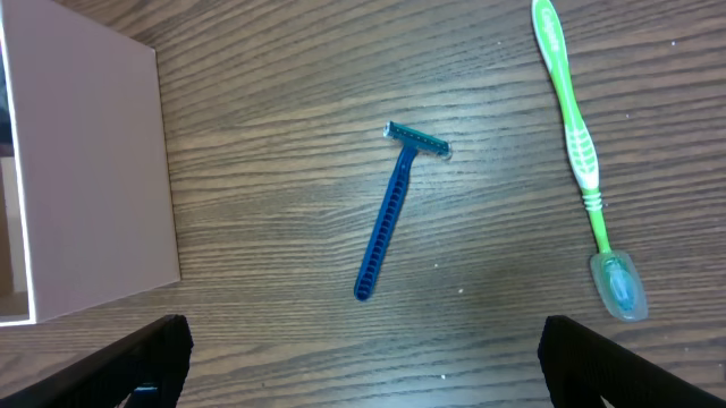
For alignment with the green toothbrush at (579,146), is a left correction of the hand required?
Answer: nope
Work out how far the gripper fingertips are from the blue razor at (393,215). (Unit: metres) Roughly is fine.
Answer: 0.15
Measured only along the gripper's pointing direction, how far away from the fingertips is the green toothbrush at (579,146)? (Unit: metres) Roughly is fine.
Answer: 0.13
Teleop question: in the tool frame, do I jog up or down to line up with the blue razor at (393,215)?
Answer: down
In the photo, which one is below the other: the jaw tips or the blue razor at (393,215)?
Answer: the jaw tips
